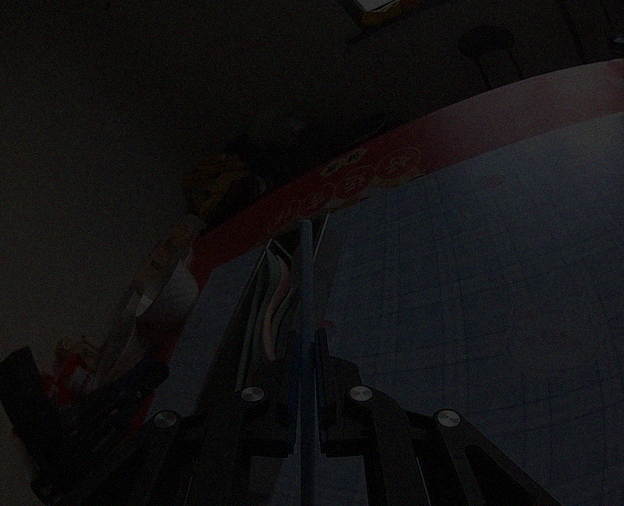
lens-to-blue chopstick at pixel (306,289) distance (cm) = 12.9
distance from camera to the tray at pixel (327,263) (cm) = 28.0
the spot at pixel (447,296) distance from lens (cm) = 18.7
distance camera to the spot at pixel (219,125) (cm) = 125.0
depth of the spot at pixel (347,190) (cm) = 40.6
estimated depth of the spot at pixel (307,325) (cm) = 11.8
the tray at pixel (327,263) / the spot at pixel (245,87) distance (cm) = 116.6
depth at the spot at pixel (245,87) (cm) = 109.5
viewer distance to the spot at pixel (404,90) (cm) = 96.5
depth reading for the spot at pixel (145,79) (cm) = 95.9
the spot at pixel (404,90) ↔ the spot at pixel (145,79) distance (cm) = 117.2
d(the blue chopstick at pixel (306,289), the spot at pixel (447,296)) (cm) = 11.9
